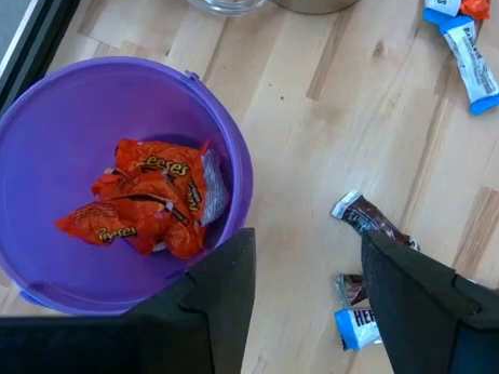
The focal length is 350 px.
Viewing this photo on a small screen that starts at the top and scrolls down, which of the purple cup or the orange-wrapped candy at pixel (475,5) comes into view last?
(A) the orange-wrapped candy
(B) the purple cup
(B)
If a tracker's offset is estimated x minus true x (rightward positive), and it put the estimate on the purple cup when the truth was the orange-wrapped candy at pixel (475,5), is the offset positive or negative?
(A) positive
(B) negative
(B)
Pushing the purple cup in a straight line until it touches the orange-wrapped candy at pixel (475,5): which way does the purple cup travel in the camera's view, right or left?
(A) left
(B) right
(B)
